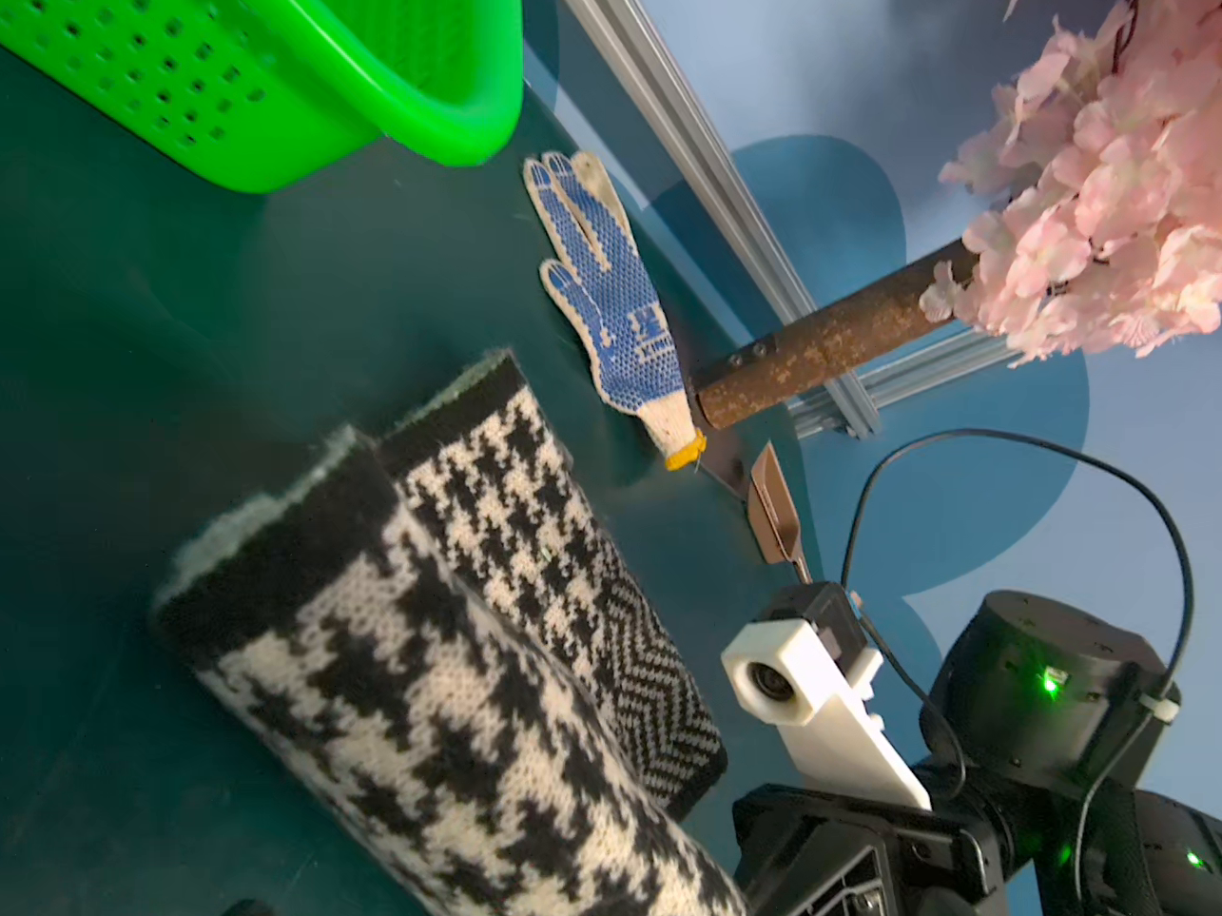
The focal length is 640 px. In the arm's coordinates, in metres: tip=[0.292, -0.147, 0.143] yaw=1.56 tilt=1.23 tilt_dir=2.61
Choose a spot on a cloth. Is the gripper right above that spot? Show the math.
Cloth: at (475, 457)
Spot straight below the gripper: (187, 895)
Offset right in the picture ≈ 0.045 m
Offset up in the picture ≈ 0.131 m
Picture right, in the arm's axes = (cos(yaw), sin(yaw)) = (cos(1.56), sin(1.56)) = (0.011, 1.000)
Picture up, in the arm's axes = (-sin(yaw), cos(yaw)) = (-1.000, 0.011)
Move = offset right × picture right + offset up × picture up = 0.045 × (0.011, 1.000) + 0.131 × (-1.000, 0.011) = (-0.131, 0.046) m
Target = tip + move = (0.292, -0.147) + (-0.131, 0.046) = (0.161, -0.101) m
Distance to move = √((-0.131)² + 0.046²) = 0.139 m
Lined up (within 0.02 m)? 0.139 ≥ 0.02, so no
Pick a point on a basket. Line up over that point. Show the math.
Basket: at (140, 5)
Spot straight below the gripper: (187, 895)
Offset right in the picture ≈ -0.086 m
Offset up in the picture ≈ 0.182 m
Picture right, in the arm's axes = (cos(yaw), sin(yaw)) = (cos(1.56), sin(1.56)) = (0.011, 1.000)
Picture up, in the arm's axes = (-sin(yaw), cos(yaw)) = (-1.000, 0.011)
Move = offset right × picture right + offset up × picture up = -0.086 × (0.011, 1.000) + 0.182 × (-1.000, 0.011) = (-0.183, -0.084) m
Target = tip + move = (0.292, -0.147) + (-0.183, -0.084) = (0.109, -0.231) m
Distance to move = √((-0.183)² + (-0.084)²) = 0.201 m
Lined up before moving (within 0.02 m)? 0.201 ≥ 0.02, so no
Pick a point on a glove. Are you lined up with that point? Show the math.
Glove: at (602, 290)
Spot straight below the gripper: (187, 895)
Offset right in the picture ≈ 0.156 m
Offset up in the picture ≈ 0.322 m
Picture right, in the arm's axes = (cos(yaw), sin(yaw)) = (cos(1.56), sin(1.56)) = (0.011, 1.000)
Picture up, in the arm's axes = (-sin(yaw), cos(yaw)) = (-1.000, 0.011)
Move = offset right × picture right + offset up × picture up = 0.156 × (0.011, 1.000) + 0.322 × (-1.000, 0.011) = (-0.320, 0.160) m
Target = tip + move = (0.292, -0.147) + (-0.320, 0.160) = (-0.028, 0.013) m
Distance to move = √((-0.320)² + 0.160²) = 0.358 m
Lined up (within 0.02 m)? 0.358 ≥ 0.02, so no
